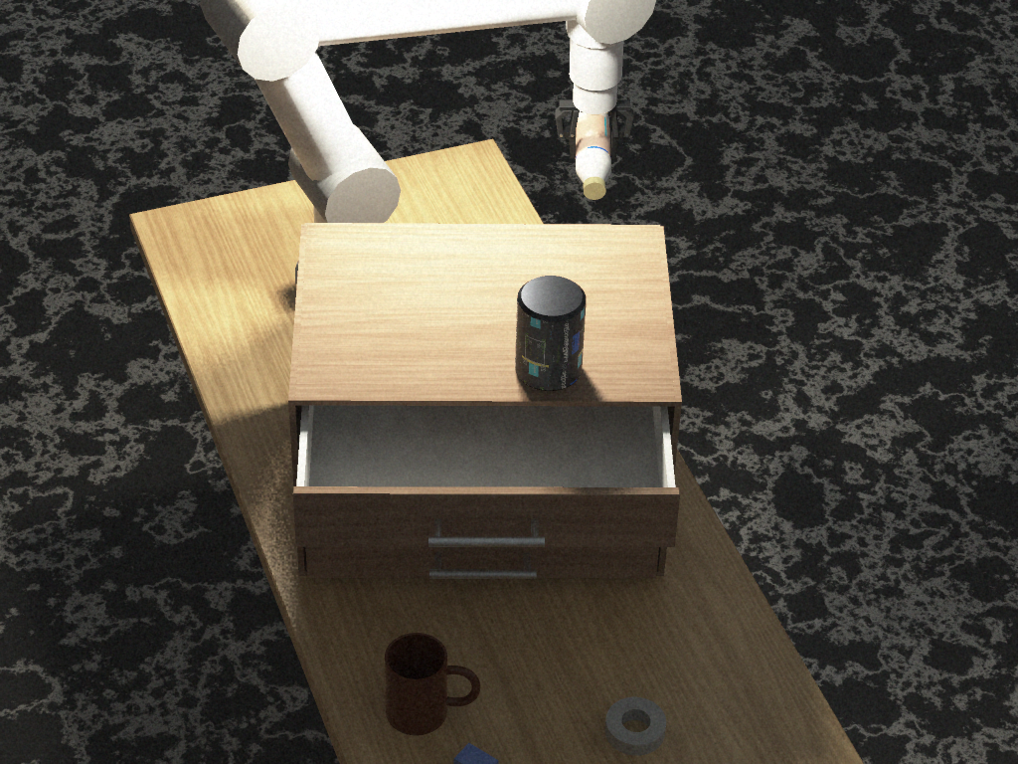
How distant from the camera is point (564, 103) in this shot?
10.075 feet

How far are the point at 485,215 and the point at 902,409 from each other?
39.75 inches

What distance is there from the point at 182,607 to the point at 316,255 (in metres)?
1.006

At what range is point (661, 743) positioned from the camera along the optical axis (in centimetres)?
253.1

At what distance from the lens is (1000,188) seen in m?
4.312

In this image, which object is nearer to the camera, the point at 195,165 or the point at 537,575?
the point at 537,575

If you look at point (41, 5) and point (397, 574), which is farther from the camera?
point (41, 5)

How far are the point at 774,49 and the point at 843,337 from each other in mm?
860

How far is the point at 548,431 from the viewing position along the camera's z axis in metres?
2.606

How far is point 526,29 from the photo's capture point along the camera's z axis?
465.3cm

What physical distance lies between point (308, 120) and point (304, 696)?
3.222ft

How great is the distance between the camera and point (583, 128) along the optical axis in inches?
123.72

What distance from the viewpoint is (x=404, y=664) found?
254.5 centimetres

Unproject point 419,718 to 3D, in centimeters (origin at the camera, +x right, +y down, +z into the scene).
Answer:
(-9.8, 36.7, 251.3)

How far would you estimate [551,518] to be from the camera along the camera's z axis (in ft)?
8.033

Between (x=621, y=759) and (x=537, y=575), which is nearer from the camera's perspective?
(x=621, y=759)

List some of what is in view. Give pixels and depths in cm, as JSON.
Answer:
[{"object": "bottle", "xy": [593, 153], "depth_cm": 309.9}, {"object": "mug", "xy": [421, 683], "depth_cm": 247.2}]

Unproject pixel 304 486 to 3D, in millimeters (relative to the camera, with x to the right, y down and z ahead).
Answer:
(-215, 110, 2423)
